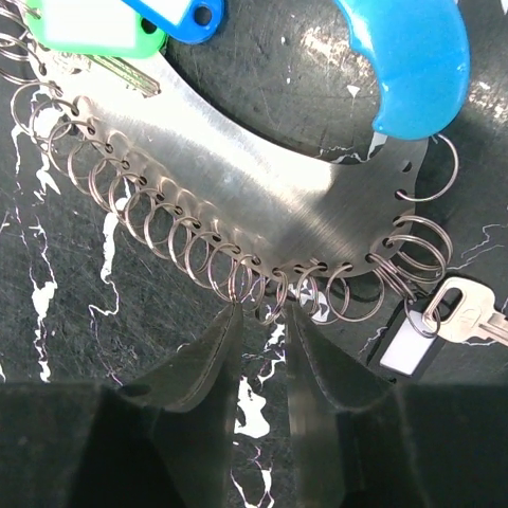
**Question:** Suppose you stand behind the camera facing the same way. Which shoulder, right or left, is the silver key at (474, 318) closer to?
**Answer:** right

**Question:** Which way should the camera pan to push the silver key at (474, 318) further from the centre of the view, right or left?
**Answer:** left

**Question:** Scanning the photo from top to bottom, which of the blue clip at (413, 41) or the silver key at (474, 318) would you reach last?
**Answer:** the silver key

